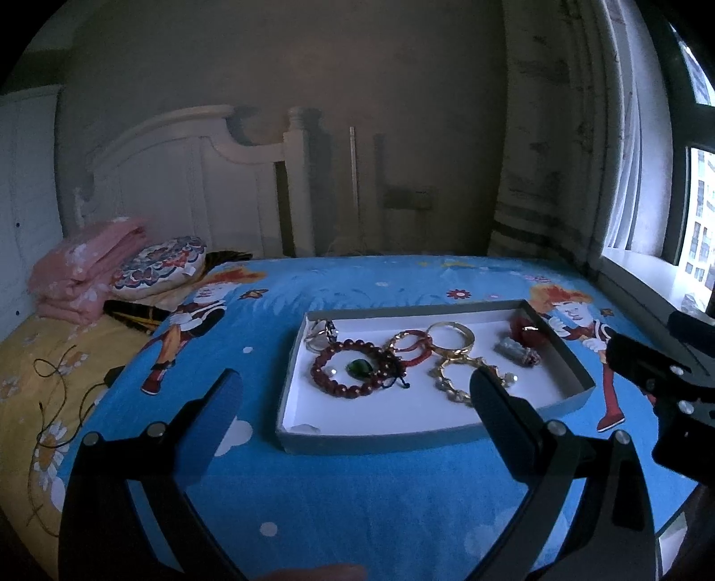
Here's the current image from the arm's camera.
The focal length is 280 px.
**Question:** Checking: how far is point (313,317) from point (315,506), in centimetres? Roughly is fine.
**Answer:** ~22 cm

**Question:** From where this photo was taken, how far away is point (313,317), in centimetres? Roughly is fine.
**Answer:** Looks like 33 cm.

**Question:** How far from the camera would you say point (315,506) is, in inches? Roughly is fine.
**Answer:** 6 in, roughly.

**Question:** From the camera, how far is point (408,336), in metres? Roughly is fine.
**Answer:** Estimated at 0.32 m.

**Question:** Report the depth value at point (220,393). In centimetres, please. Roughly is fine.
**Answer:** The camera is 9 cm from point (220,393).

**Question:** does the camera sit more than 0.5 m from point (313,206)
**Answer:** Yes

